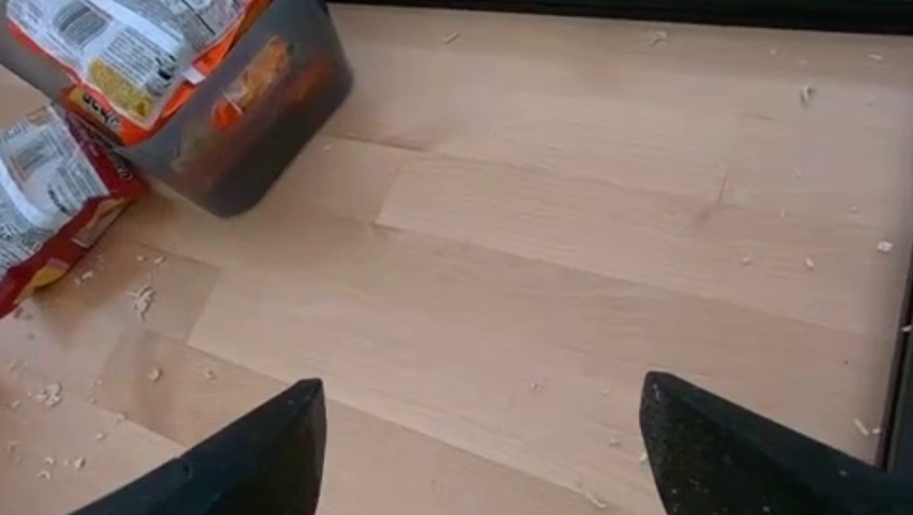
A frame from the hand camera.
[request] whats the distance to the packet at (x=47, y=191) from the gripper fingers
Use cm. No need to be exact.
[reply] 35 centimetres
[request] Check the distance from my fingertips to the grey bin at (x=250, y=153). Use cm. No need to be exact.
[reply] 26 centimetres
